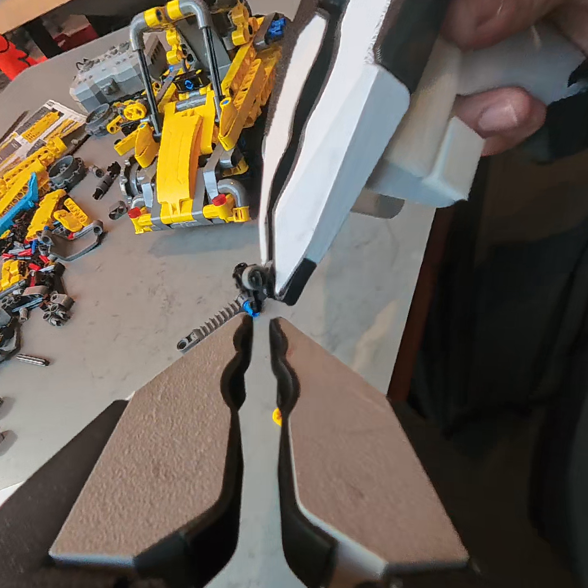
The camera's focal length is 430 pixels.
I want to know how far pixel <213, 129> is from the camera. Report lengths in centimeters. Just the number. 26.8
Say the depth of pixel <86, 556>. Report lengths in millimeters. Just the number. 57
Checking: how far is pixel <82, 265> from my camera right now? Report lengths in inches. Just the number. 12.7
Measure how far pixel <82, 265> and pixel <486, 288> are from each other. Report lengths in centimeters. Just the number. 28.6
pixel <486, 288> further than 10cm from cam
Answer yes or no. yes
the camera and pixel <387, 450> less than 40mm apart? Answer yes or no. no
